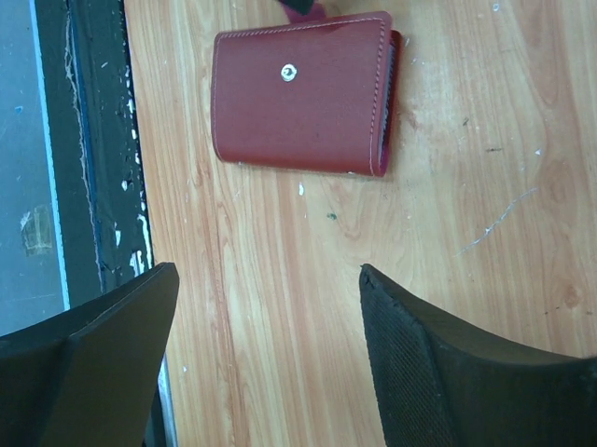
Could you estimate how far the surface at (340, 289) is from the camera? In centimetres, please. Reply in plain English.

Approximately 22.8 centimetres.

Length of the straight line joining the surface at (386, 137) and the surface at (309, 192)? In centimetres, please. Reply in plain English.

5.6 centimetres

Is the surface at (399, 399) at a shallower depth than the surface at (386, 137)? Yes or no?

yes

